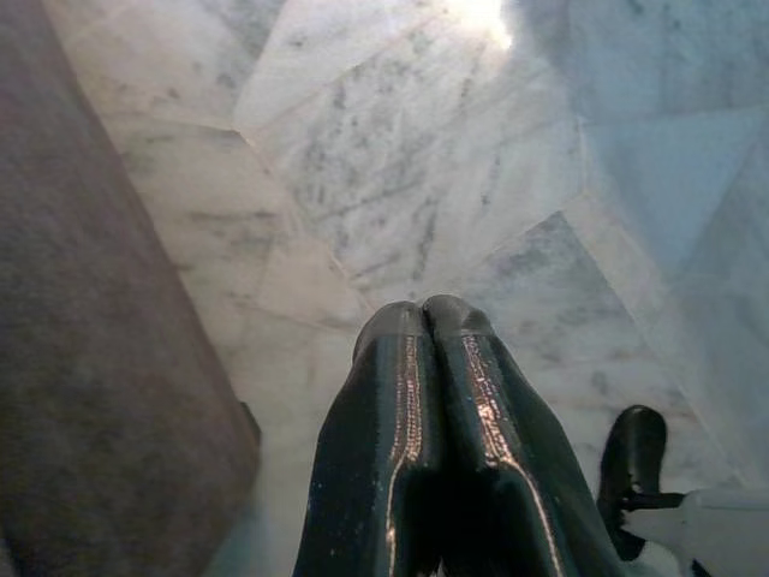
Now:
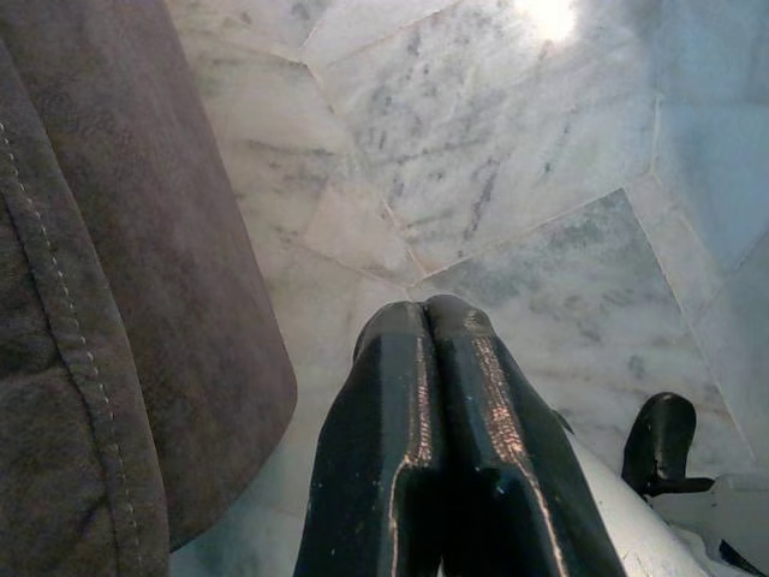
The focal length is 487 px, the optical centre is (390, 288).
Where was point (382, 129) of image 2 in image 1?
[320, 184]
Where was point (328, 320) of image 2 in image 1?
[291, 378]
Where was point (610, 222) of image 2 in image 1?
[553, 245]
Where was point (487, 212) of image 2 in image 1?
[432, 251]
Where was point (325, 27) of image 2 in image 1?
[251, 93]
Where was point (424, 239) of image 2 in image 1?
[375, 286]
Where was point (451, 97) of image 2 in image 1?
[382, 145]
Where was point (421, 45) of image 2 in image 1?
[346, 98]
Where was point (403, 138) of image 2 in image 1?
[341, 190]
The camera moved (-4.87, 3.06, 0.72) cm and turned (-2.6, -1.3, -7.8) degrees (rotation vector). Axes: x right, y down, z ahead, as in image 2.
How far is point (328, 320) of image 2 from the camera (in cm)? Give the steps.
In image 1: (291, 378)
Lens distortion: small
Corrected for the turn = (291, 378) rotated by (2.6, 1.3, 7.8) degrees = (293, 342)
Disparity in x = 293 - 328 = -35 px
Pixels from centre = 293 - 390 = -97 px
Depth = (focal length * move right - pixels from centre * move ahead) / disparity = (487 * (-4.87) - (-97) * 0.72) / (-35) = (-2371.69 - (-69.84)) / (-35) = -2301.85 / (-35) = 65.8 cm
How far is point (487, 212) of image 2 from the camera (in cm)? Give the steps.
In image 1: (432, 251)
Lens distortion: small
Corrected for the turn = (432, 251) rotated by (2.6, 1.3, 7.8) degrees = (450, 235)
Disparity in x = 450 - 487 = -37 px
Pixels from centre = 450 - 390 = 60 px
Depth = (focal length * move right - pixels from centre * move ahead) / disparity = (487 * (-4.87) - 60 * 0.72) / (-37) = (-2371.69 - 43.2) / (-37) = -2414.89 / (-37) = 65.3 cm
